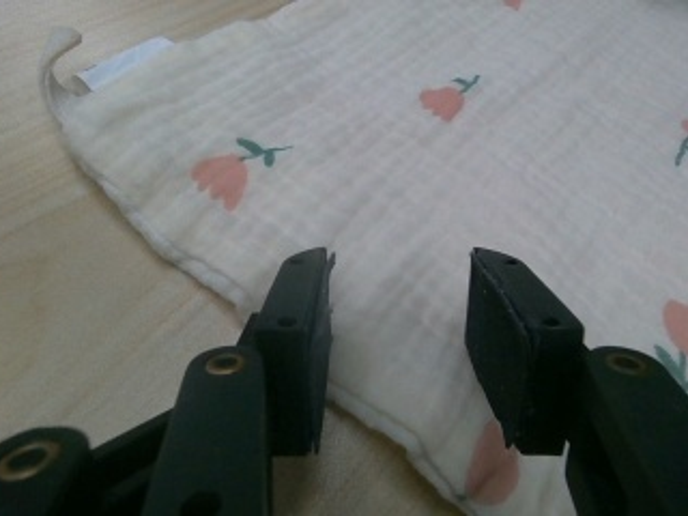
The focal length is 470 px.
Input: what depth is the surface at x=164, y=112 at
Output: 14 cm
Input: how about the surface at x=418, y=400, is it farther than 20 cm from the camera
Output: no
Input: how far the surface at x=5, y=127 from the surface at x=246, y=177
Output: 7 cm
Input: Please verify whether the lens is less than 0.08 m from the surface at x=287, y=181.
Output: no
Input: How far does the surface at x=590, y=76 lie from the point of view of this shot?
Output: 18 cm
